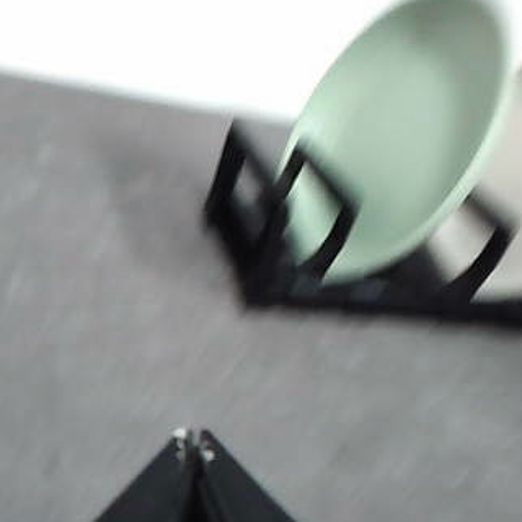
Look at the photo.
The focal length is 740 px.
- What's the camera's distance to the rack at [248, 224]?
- roughly 48.8 centimeters
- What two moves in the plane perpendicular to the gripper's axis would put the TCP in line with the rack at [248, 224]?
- 3.7 centimeters right; 4.8 centimeters down
